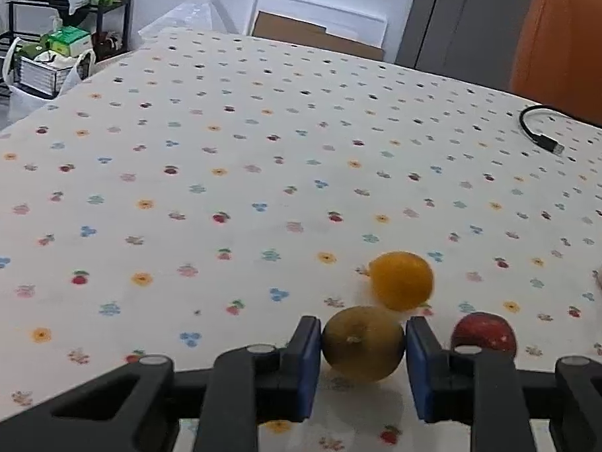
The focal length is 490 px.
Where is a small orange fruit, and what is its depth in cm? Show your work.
Pixel: (402, 278)
Opposite edges: (373, 288), (432, 272)
Size in pixels = sqrt((432 - 373)^2 + (288 - 272)^2) = 61 px
Real size: about 2.5 cm
Distance from the camera = focal length * real size / size in pixels = 490 * 2.5 / 61 = 20.1 cm
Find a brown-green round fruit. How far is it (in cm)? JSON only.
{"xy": [362, 341], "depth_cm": 14.4}
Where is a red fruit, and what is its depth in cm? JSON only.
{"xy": [479, 329], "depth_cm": 17.5}
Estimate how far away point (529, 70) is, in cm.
54.0
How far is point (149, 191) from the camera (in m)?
0.22
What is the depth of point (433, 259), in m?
0.24
